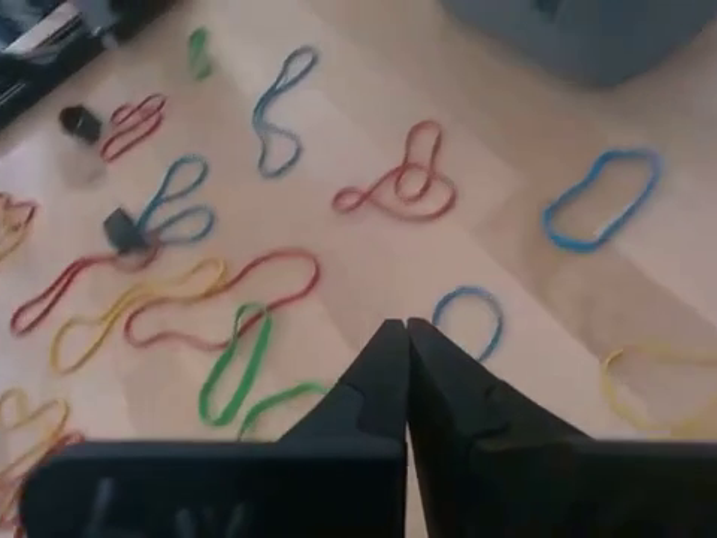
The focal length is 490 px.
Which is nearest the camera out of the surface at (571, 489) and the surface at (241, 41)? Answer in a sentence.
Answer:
Looking at the surface at (571, 489) and the surface at (241, 41), what sits nearer the lens is the surface at (571, 489).
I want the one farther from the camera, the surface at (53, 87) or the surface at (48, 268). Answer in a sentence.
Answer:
Of the surface at (53, 87) and the surface at (48, 268), the one with the larger depth is the surface at (53, 87).
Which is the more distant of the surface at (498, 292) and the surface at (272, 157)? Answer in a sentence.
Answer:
Of the surface at (498, 292) and the surface at (272, 157), the more remote from the camera is the surface at (272, 157).
